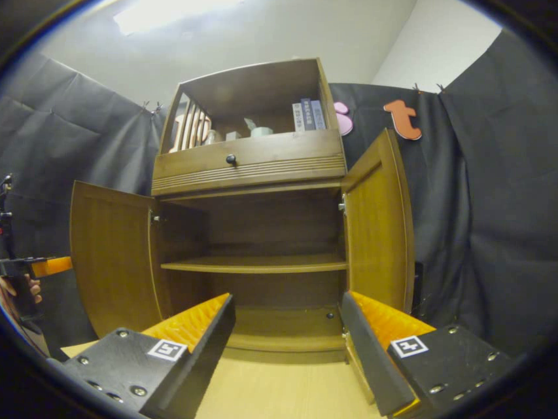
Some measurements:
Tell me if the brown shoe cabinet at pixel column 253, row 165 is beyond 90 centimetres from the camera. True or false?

false

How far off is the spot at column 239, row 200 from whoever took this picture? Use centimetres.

65 centimetres

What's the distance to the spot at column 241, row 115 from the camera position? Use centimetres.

96 centimetres

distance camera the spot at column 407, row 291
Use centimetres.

18 centimetres

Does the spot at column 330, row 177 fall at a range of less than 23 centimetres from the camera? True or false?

false

